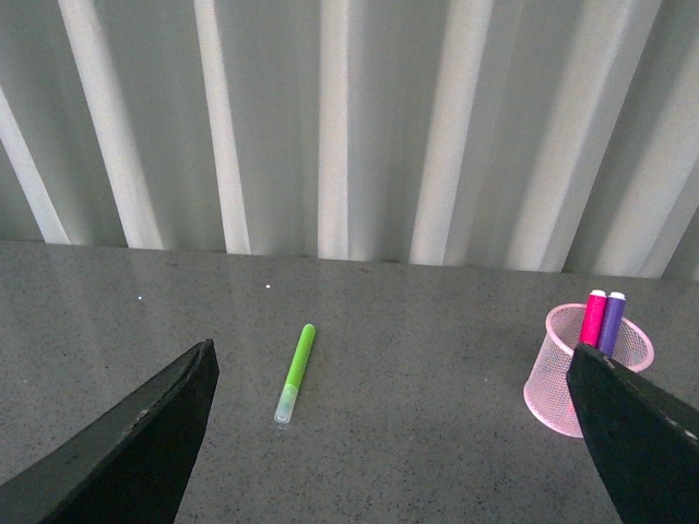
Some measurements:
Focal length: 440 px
Compute the lateral displacement of the pink pen located at (593, 319) from the center of the fingertips. Give it in cm.
About 20.7 centimetres right, I think.
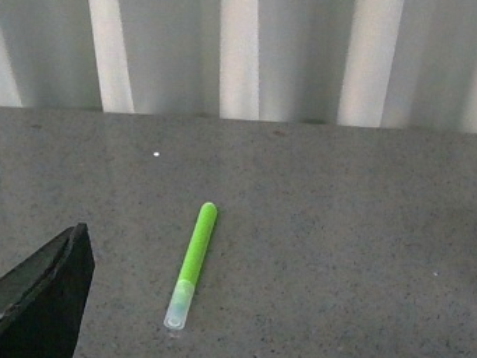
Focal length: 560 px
Compute the lateral displacement of the green marker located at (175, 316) from the center of the fingertips. Give it in cm.
About 7.3 centimetres left, I think.
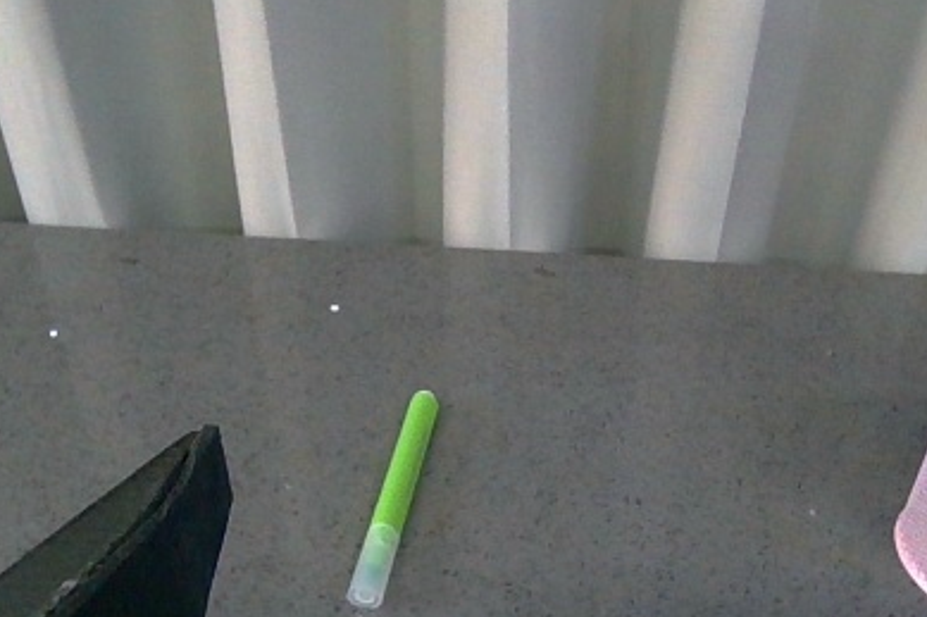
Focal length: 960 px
Compute the lateral displacement of the green marker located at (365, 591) from the center of the fingertips. Give it in cm.
About 7.5 centimetres left, I think.
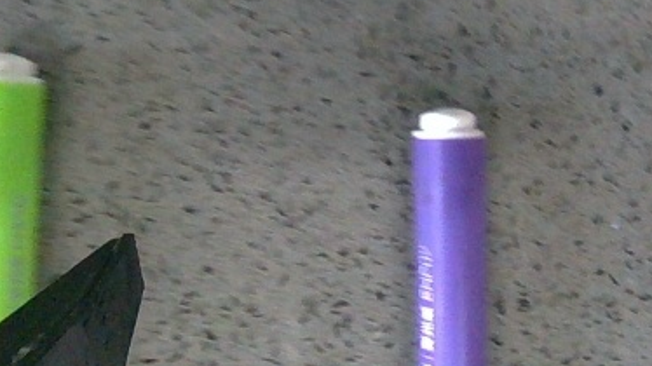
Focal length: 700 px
Compute the lateral displacement of the purple pen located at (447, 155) from the center of the fingertips. Give it in cm.
About 1.1 centimetres right, I think.
